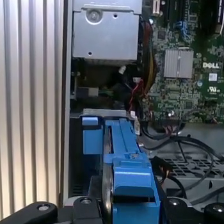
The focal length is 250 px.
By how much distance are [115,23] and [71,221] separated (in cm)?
19.1

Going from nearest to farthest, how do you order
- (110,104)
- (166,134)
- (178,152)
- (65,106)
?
(65,106)
(110,104)
(166,134)
(178,152)

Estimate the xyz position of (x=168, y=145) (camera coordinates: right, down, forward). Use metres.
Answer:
(0.094, 0.056, 0.425)

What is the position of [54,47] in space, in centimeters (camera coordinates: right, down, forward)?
(-9.4, -10.5, 41.1)

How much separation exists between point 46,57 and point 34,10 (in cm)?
7.5

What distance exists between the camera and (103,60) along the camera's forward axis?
253mm

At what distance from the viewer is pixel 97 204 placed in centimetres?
11.4

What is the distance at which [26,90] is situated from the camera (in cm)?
41.4

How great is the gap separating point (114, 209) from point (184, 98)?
0.321 meters

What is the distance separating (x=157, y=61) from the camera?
396 millimetres

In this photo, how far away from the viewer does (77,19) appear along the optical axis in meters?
0.240

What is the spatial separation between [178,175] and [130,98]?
126 mm

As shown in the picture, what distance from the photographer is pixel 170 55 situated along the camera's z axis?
1.270 feet

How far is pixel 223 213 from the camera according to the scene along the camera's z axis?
4.35 inches

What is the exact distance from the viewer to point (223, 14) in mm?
324

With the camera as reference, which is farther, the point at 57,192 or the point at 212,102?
the point at 57,192

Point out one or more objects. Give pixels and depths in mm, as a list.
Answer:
- disk (128,168): 123 mm

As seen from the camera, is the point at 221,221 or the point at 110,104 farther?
the point at 110,104
